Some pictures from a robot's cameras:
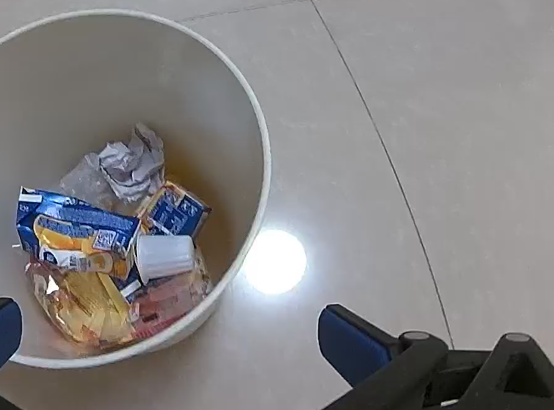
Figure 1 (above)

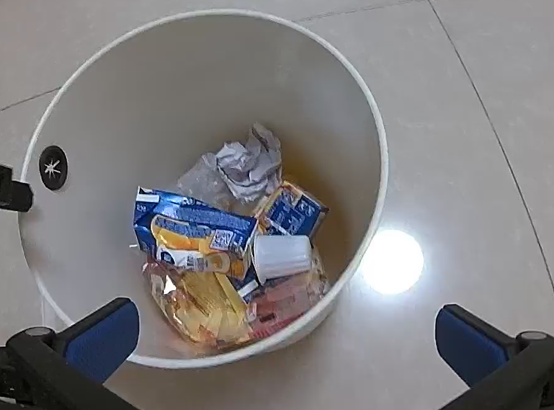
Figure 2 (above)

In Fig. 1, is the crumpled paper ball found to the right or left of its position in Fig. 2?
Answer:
left
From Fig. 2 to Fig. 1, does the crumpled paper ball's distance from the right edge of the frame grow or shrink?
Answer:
grow
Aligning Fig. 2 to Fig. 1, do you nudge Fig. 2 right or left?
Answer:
left
